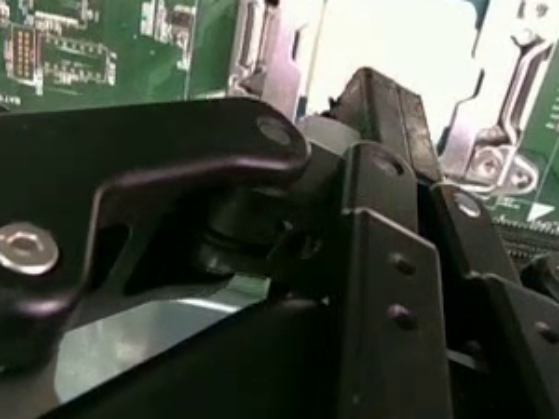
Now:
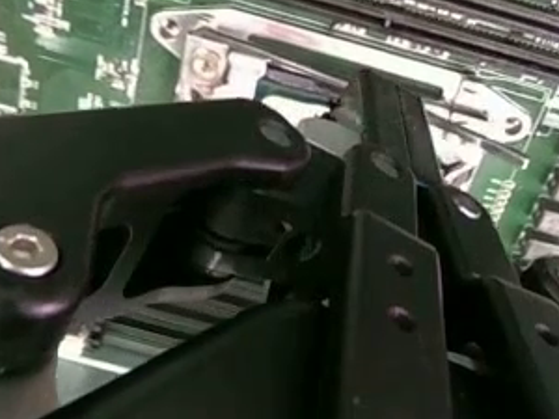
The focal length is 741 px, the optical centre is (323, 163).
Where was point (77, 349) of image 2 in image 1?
hidden
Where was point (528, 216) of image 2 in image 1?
out of view
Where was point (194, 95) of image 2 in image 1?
out of view
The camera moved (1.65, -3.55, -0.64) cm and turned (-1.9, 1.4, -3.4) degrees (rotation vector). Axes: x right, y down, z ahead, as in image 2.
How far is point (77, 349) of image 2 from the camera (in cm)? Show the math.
Same point in image 1: hidden, so can't triangulate
Estimated depth ≈ 24.3 cm
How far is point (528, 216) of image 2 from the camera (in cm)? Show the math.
Same point in image 1: out of view, so can't triangulate
Estimated depth ≈ 21.4 cm
